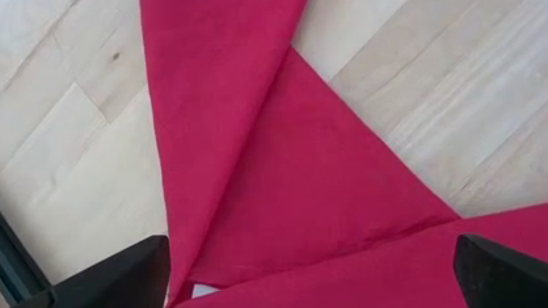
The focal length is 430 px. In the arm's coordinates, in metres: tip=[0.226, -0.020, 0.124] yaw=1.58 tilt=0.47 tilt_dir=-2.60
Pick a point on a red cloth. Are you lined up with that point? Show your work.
Red cloth: pixel (310, 227)
Spot straight below the gripper: (355, 229)
Gap right in the picture ~ -0.026 m
Gap up in the picture ~ 0.001 m
Picture right, in the arm's axes = (cos(yaw), sin(yaw)) = (cos(1.58), sin(1.58)) = (-0.009, 1.000)
Picture up, in the arm's axes = (-sin(yaw), cos(yaw)) = (-1.000, -0.009)
Move = gap right * picture right + gap up * picture up = -0.026 * (-0.009, 1.000) + 0.001 * (-1.000, -0.009) = (-0.001, -0.026) m
Goal = tip + move = (0.226, -0.020) + (-0.001, -0.026) = (0.225, -0.046) m
Distance to move = sqrt((-0.001)**2 + (-0.026)**2) = 0.026 m
Lined up (within 0.02 m)? 0.026 >= 0.02, so no
